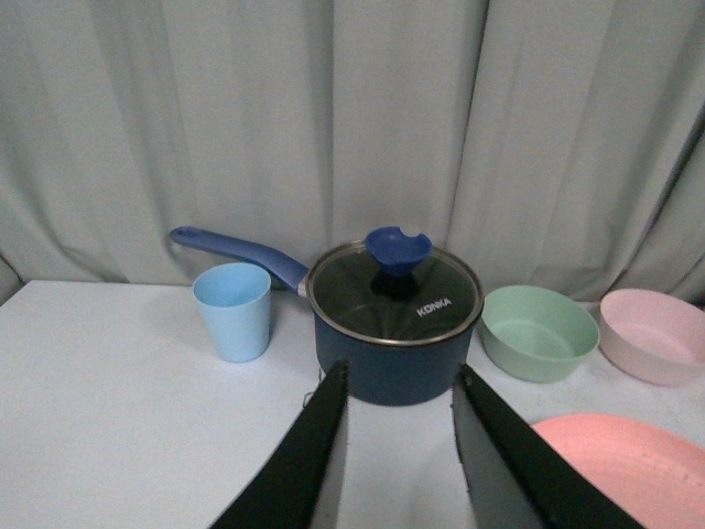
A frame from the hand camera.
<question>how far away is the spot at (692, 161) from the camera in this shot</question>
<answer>43.7 cm</answer>
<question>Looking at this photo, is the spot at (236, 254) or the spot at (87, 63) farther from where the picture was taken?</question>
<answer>The spot at (236, 254)</answer>
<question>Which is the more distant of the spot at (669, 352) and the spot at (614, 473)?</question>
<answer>The spot at (669, 352)</answer>
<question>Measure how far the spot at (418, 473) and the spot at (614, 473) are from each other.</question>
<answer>16.1 cm</answer>
